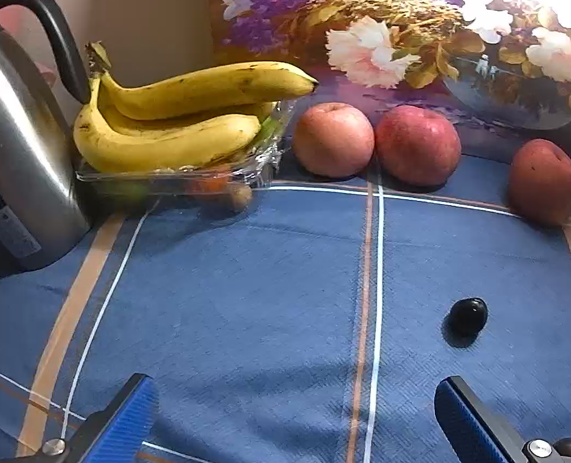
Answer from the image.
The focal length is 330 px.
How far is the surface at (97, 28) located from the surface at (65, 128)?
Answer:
~142 mm
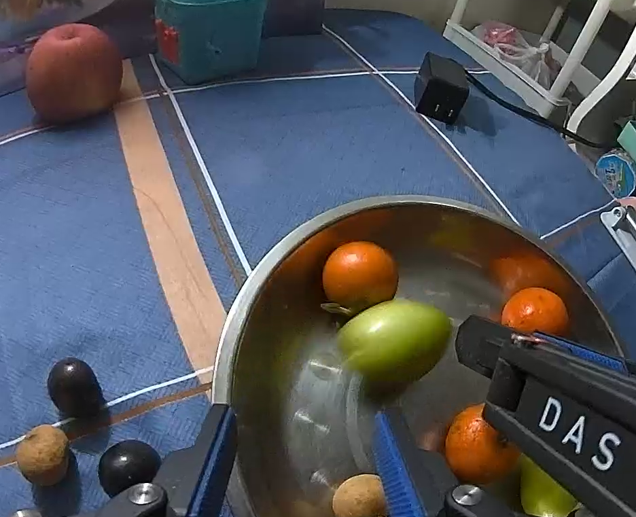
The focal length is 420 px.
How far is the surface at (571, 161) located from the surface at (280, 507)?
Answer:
~420 mm
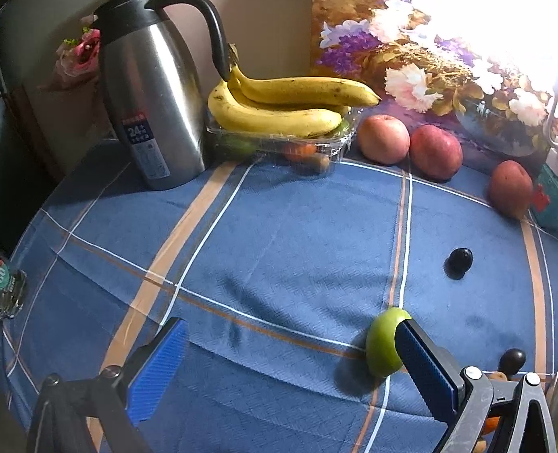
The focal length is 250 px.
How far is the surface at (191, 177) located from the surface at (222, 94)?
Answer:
~116 mm
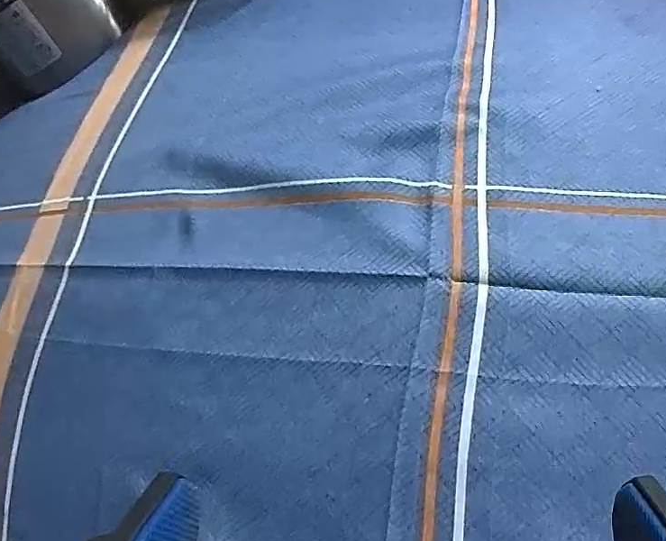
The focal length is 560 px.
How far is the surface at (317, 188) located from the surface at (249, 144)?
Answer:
~50 mm
